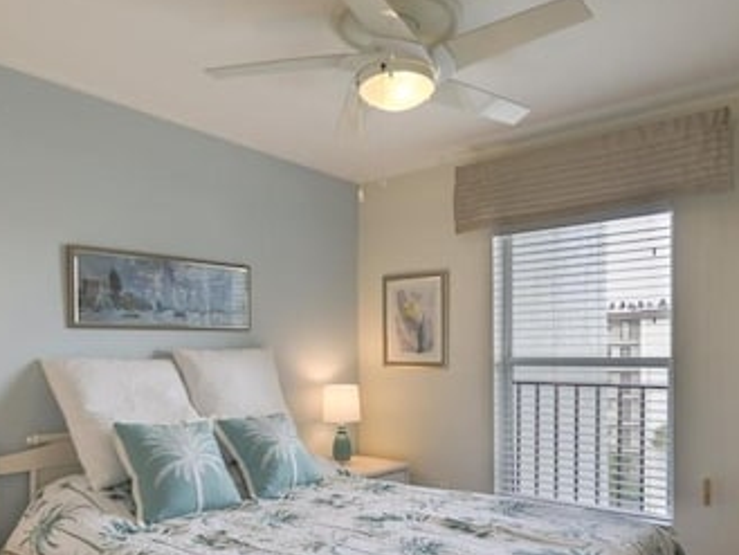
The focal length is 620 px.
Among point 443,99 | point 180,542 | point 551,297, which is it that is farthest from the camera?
point 551,297

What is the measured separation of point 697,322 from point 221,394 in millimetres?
2324

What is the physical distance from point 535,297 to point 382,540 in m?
1.93

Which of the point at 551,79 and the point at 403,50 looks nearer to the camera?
the point at 403,50

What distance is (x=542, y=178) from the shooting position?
11.3 ft

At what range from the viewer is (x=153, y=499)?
2.23 m

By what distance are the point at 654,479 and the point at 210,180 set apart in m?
2.79

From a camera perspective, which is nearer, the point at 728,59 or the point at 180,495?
the point at 180,495

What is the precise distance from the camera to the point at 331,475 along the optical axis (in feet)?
9.76

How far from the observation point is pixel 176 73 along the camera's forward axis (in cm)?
278

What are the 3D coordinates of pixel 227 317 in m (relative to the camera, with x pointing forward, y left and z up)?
(3.43, 0.78, -0.24)

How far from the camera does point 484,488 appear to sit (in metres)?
3.53

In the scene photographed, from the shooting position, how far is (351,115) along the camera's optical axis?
125 inches

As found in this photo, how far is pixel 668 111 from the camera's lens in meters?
3.12

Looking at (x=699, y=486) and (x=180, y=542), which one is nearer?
(x=180, y=542)

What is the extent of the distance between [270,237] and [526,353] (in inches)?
65.0

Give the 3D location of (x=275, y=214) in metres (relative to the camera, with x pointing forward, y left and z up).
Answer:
(3.80, 0.56, 0.35)

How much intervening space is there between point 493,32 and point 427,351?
2.25 meters

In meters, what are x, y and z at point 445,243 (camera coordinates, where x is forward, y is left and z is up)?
(3.90, -0.47, 0.19)

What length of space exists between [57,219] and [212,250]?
32.3 inches

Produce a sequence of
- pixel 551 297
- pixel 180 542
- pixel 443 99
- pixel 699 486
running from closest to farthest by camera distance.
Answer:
1. pixel 180 542
2. pixel 443 99
3. pixel 699 486
4. pixel 551 297

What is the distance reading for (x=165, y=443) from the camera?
2.38 m

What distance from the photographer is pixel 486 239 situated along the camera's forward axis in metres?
3.74
